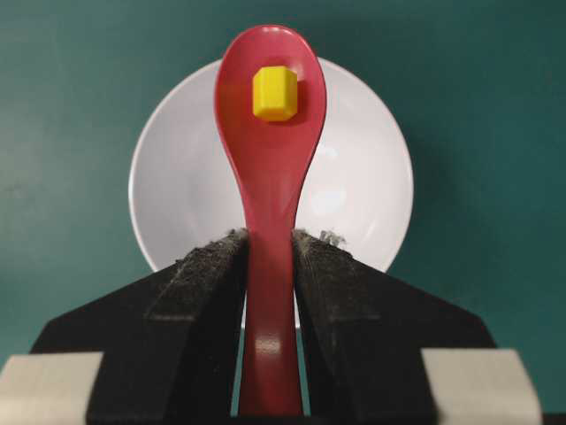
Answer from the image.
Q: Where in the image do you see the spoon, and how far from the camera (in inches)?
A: 270,177, 7 inches
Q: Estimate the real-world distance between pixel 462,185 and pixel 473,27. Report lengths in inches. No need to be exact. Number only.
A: 4
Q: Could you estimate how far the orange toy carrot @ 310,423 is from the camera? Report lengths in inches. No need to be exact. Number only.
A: not in the image
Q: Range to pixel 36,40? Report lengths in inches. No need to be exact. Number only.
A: 16
